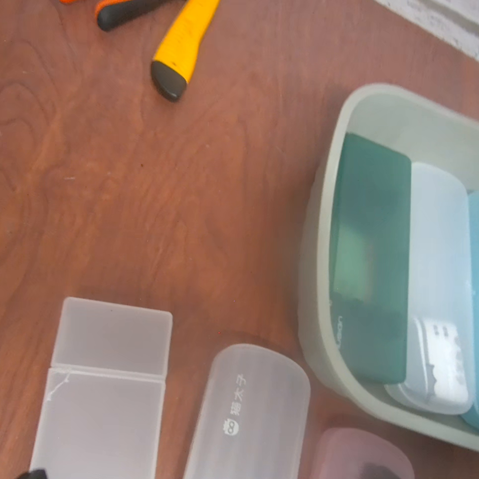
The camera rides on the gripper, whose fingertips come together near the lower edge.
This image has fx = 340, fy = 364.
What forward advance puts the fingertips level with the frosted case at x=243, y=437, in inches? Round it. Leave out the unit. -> 4
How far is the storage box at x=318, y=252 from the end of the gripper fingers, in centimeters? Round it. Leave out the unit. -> 17
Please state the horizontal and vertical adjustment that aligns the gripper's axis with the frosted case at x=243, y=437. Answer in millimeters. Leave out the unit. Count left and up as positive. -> (-24, -99)
